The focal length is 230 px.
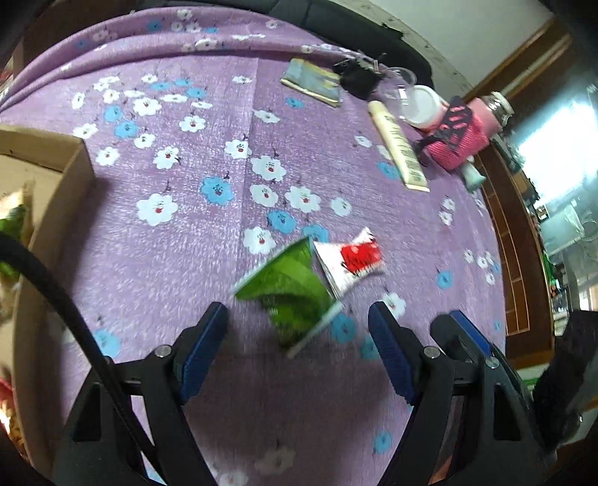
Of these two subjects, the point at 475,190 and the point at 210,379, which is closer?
the point at 210,379

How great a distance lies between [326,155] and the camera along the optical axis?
0.646ft

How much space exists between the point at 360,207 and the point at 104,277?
196mm

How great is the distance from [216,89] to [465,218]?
37.3cm

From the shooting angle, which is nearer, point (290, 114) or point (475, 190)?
point (290, 114)

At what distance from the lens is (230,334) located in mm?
115

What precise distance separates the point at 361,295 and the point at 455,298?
0.139 meters

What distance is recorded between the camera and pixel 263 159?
0.541 ft

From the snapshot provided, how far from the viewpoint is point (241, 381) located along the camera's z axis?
10.7 cm

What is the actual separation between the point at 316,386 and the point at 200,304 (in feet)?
0.278

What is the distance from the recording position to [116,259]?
100 millimetres

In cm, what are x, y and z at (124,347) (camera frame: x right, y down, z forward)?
(-9.0, 5.3, 8.6)

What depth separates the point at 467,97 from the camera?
91.3 centimetres

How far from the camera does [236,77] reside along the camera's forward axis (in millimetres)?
196

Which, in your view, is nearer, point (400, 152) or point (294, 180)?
point (294, 180)

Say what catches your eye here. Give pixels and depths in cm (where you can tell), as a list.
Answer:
- cardboard box (71, 176)
- green snack packet (290, 290): 10.5 cm

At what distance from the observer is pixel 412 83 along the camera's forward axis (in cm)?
28.4

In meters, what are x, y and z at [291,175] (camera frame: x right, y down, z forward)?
(-0.004, -0.055, 0.172)
